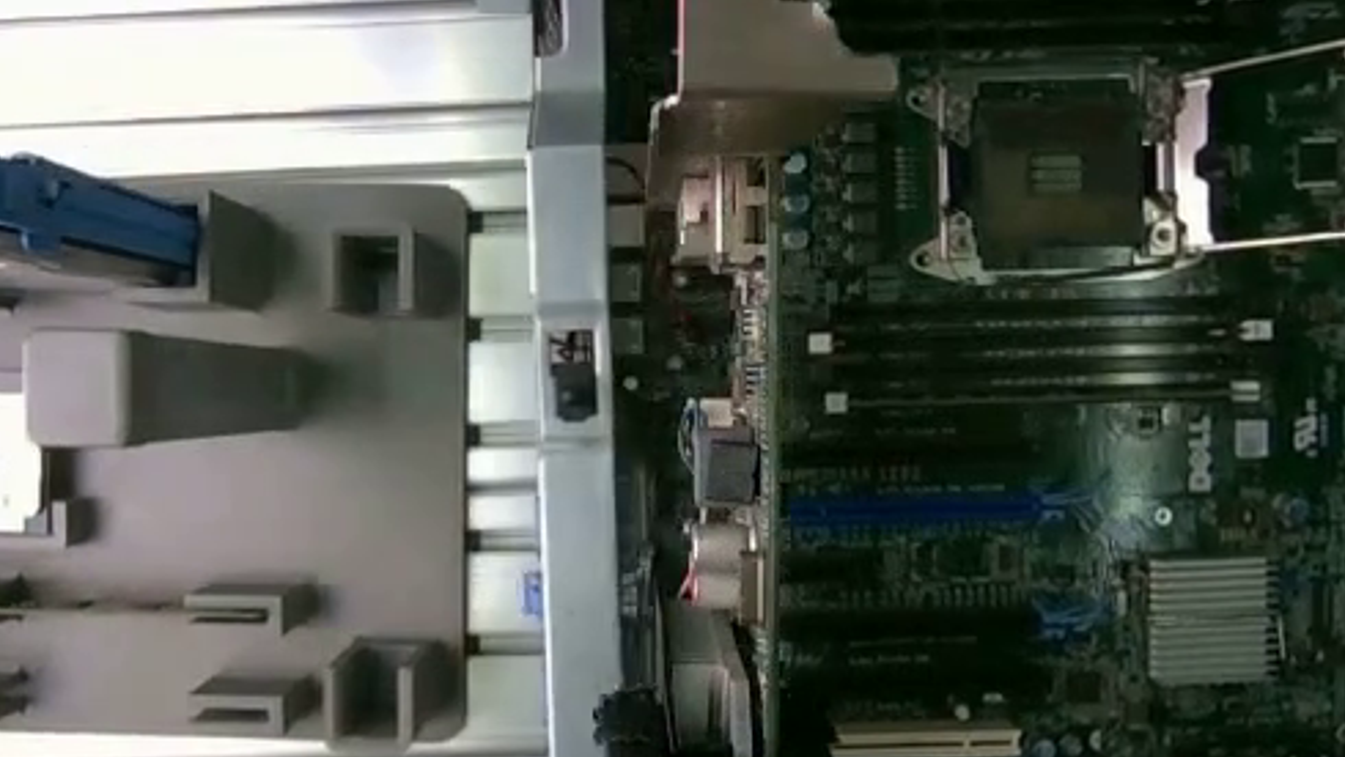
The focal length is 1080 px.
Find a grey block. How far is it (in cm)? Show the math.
Location: (100, 388)
Opposite edges: (163, 335), (163, 440)
Size in pixels = 440 - 335 = 105 px
Actual size ≈ 2.7 cm
Distance = focal length × actual size / size in pixels = 1080 × 2.7 / 105 = 27.8 cm
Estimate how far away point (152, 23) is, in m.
0.40
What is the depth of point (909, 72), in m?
0.37
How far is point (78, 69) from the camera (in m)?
0.40
